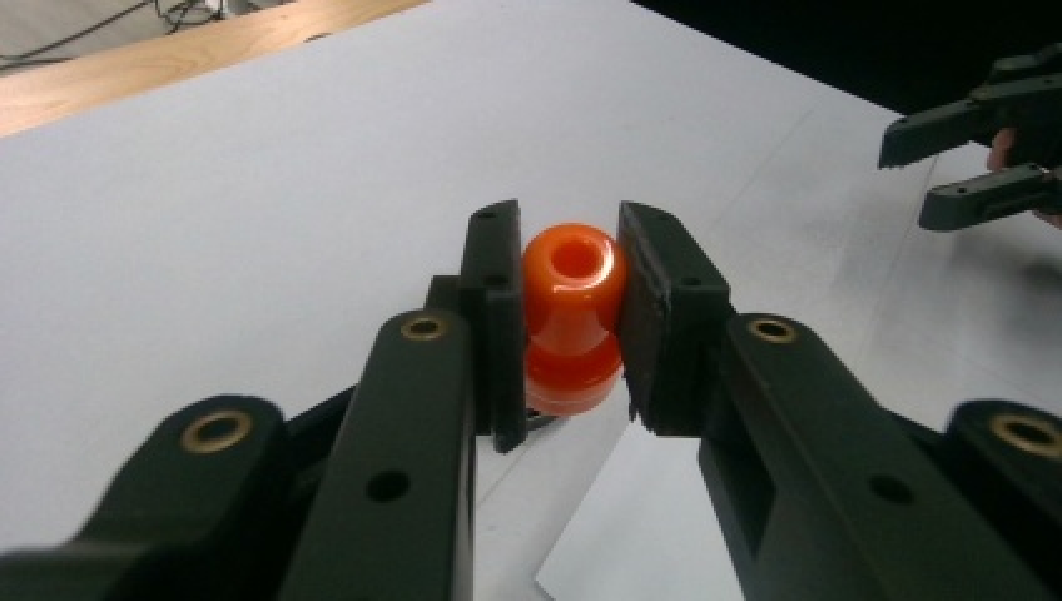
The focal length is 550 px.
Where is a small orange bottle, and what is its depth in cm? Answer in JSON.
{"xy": [572, 256], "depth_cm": 10.5}
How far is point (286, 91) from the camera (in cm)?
32.5
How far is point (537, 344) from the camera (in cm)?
10.6
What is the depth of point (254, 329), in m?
0.215
